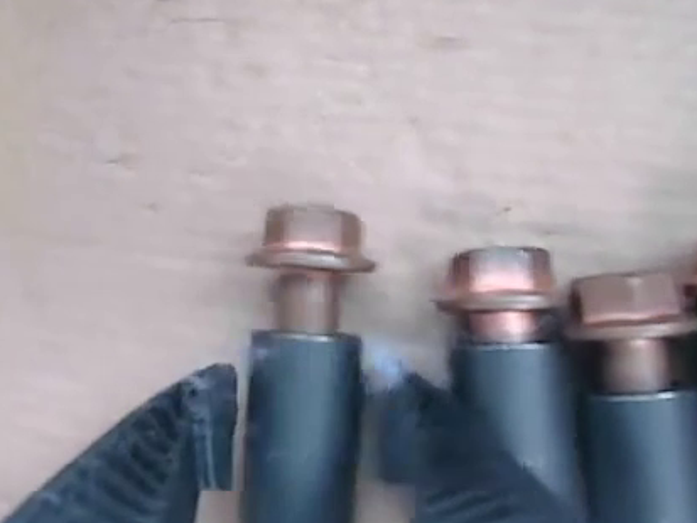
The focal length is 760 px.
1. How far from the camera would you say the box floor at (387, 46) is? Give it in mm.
141 mm
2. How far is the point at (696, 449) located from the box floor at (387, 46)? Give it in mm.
85 mm
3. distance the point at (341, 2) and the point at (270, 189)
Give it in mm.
38 mm
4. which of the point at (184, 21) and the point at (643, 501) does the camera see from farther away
the point at (184, 21)
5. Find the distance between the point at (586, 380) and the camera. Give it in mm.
126 mm
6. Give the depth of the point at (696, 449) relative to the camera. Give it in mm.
113 mm
